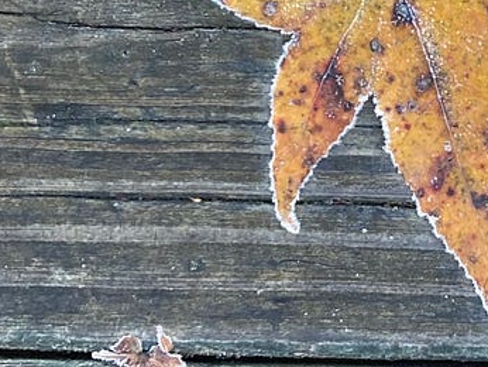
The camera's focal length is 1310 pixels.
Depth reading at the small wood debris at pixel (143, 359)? 26.1 cm.
